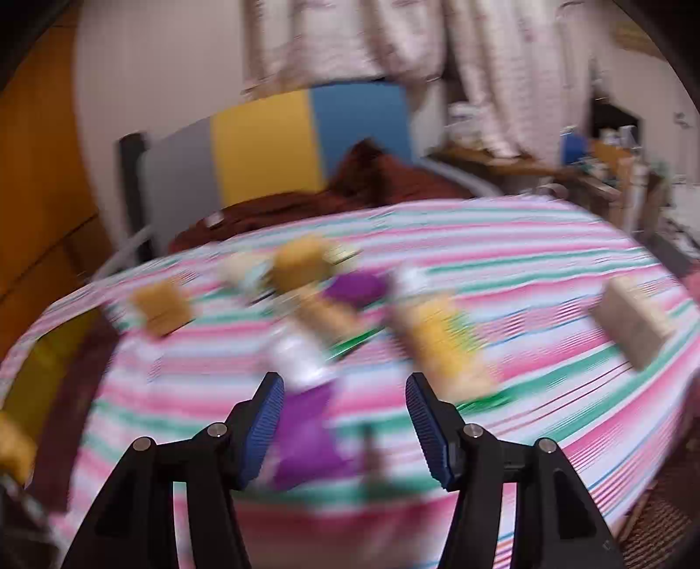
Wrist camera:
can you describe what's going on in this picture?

a black two-fingered gripper is reaching over a table with a striped cloth, where a bunch of small items are scattered around. behind the table there's a chair with something dark draped on it, and curtains hang further back. the whole picture is pretty blurry.

Does point (488, 366) lie beyond 80 mm of the camera? Reply YES or NO.

YES.

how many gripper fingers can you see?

there are two gripper fingers.

Is the point at pixel (442, 346) farther from the camera than point (414, 459)? Reply YES or NO.

YES.

please estimate depth for the point at pixel (298, 355)

181 mm.

Please identify which of point (158, 196) and point (414, 343) is nearest the camera.

Point (414, 343).

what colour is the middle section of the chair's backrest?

it's yellow.

